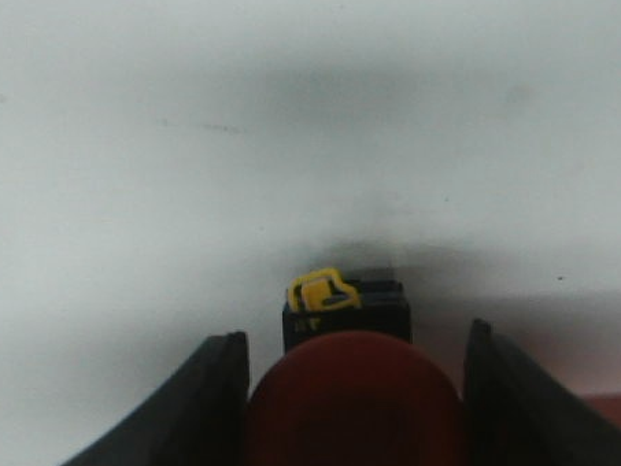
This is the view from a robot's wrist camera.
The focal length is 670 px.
The image puts the surface at (274, 235) at a depth of 0.189 m.
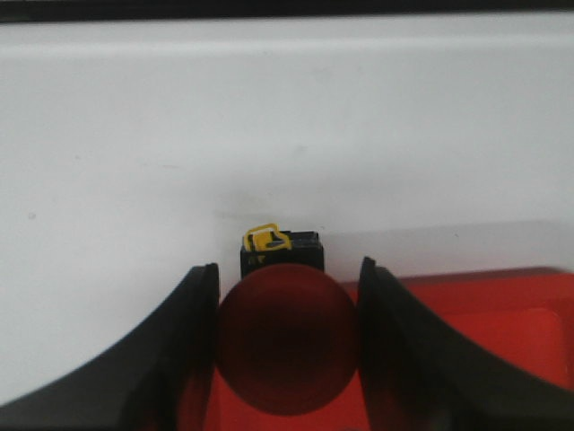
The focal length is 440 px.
The image puts the surface at (71, 219) at a depth of 0.266 m.
